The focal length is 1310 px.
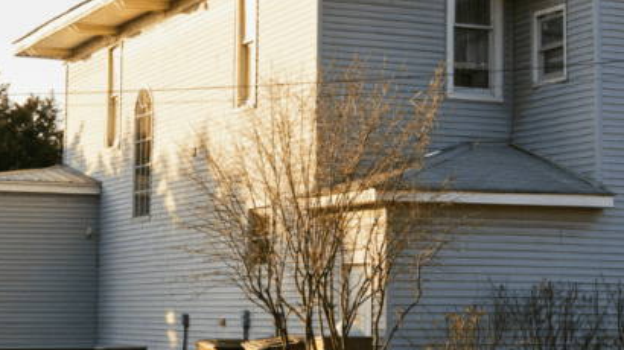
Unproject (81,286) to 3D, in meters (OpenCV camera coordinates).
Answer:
(-4.51, 2.19, 25.85)

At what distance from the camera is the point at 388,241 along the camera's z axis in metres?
15.8

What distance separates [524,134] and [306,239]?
16.9 feet

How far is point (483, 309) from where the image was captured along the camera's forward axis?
55.4 ft

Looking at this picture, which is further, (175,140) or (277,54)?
(175,140)

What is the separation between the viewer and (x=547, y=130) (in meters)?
18.7

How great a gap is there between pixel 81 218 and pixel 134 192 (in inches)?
81.1

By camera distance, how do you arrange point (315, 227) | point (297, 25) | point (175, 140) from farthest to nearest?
point (175, 140) > point (297, 25) > point (315, 227)

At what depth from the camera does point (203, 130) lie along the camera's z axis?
866 inches

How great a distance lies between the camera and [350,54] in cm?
1840

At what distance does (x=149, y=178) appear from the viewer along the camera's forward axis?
78.9ft

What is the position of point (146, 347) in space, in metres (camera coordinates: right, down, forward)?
(-2.70, 2.83, 21.61)

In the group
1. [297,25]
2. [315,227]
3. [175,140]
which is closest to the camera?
[315,227]

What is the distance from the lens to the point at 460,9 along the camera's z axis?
19182mm

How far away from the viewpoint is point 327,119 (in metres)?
16.0

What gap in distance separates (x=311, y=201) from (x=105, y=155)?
38.7 ft

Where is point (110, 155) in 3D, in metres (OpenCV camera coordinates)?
(-4.00, -0.38, 26.15)

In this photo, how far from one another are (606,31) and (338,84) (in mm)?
3783

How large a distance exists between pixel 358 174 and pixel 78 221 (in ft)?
37.1

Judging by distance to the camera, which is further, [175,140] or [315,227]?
[175,140]

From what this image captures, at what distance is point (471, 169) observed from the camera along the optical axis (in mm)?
17429

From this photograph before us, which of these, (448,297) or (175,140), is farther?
(175,140)

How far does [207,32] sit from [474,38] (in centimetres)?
495
